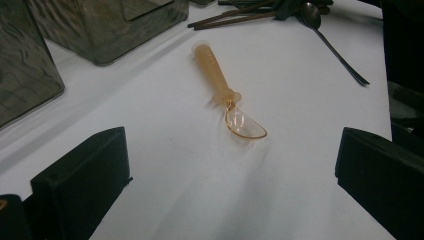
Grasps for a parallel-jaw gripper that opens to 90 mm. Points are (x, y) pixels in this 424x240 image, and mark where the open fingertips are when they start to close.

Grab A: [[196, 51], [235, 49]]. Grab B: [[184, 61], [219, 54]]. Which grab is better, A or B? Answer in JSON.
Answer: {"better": "B", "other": "finger_hits_object"}

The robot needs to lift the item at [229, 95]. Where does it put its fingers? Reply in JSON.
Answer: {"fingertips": [[197, 81], [231, 73]]}

